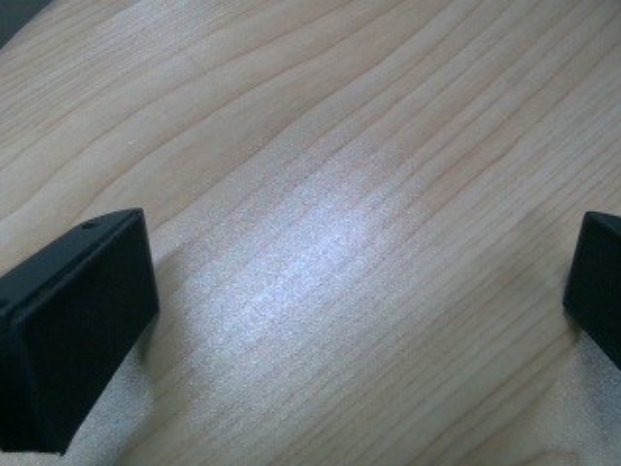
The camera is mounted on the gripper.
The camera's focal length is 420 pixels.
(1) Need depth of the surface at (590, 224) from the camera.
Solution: Depth: 77 millimetres.
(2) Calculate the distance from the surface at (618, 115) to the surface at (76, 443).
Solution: It's about 157 millimetres.
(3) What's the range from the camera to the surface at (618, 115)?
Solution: The camera is 114 millimetres from the surface at (618, 115).
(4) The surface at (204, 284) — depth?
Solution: About 99 millimetres.
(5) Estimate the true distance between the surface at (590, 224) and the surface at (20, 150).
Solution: I get 137 millimetres.
